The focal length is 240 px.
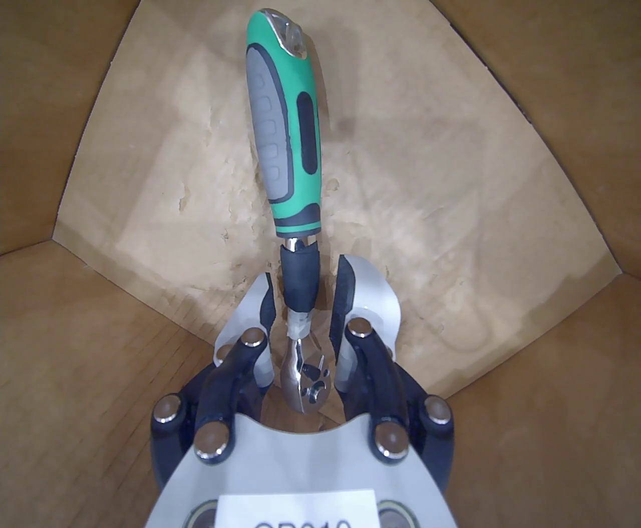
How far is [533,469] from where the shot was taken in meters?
0.114

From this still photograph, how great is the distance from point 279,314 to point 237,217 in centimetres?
6.7

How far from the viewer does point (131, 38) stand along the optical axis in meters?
0.103

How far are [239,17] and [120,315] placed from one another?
0.557 ft

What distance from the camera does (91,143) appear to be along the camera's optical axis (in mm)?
124

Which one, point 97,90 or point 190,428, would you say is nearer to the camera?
point 190,428

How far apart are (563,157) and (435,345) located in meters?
0.127

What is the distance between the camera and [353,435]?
0.062 metres

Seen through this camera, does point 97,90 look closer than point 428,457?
No

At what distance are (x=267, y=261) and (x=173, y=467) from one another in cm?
10.0

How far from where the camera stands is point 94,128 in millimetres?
121

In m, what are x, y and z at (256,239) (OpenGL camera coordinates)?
(-0.032, 0.014, -0.140)

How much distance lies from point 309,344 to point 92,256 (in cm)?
14.7

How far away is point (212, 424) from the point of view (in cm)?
6.1

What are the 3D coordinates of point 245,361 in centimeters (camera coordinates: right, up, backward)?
(-2.1, -3.1, -7.8)

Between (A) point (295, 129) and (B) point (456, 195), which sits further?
(B) point (456, 195)

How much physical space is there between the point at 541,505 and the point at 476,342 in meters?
0.087

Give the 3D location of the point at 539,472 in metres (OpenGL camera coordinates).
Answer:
(0.120, -0.107, -0.111)

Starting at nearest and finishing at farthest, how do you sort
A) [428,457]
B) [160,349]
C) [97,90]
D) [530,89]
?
1. [428,457]
2. [530,89]
3. [97,90]
4. [160,349]

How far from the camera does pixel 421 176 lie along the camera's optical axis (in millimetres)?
120

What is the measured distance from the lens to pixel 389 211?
0.128 meters

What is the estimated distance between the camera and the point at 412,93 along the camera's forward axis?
0.349 ft

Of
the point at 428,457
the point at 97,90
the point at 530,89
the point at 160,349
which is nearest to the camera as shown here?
the point at 428,457
